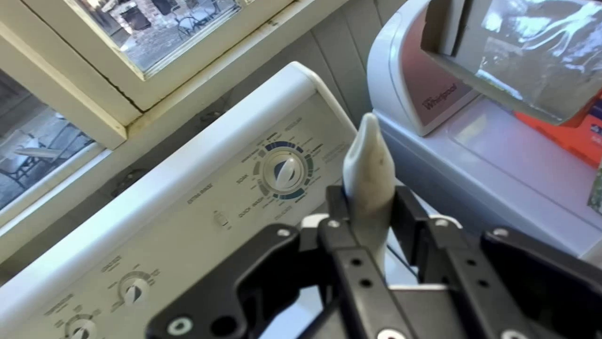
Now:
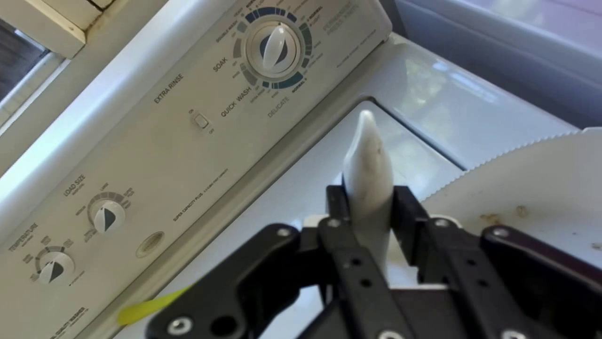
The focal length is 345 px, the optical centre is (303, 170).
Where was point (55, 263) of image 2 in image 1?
[85, 330]
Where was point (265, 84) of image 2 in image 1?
[275, 195]
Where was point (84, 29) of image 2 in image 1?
[126, 125]
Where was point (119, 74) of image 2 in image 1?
[163, 180]
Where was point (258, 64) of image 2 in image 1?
[271, 181]
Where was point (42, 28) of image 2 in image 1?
[96, 127]
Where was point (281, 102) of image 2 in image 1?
[285, 209]
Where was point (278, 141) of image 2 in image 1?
hidden
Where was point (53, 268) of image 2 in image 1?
[82, 334]
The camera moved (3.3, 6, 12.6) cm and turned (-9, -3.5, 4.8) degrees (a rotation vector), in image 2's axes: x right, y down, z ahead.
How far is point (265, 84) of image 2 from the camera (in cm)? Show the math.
In image 1: (275, 195)
Lens distortion: small
Corrected for the turn = (275, 195) rotated by (9, 3.5, -4.8) degrees = (296, 142)
Shift in y = 142 - 84 = 58 px
Pixels from centre = 142 - 170 = -28 px
Depth = (focal length * move down - pixels from centre * move ahead) / shift = (345 * 6 - (-28) * 12.6) / 58 = (2070 - (-352.8)) / 58 = 2422.8 / 58 = 41.8 cm
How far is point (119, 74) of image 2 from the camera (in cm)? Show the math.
In image 1: (163, 180)
Lens distortion: small
Corrected for the turn = (163, 180) rotated by (9, 3.5, -4.8) degrees = (185, 137)
Shift in x = 185 - 119 = 66 px
Pixels from centre = 185 - 303 = -118 px
Depth = (focal length * move right - pixels from centre * move ahead) / shift = (345 * 3.3 - (-118) * 12.6) / 66 = (1138.5 - (-1486.8)) / 66 = 2625.3 / 66 = 39.8 cm
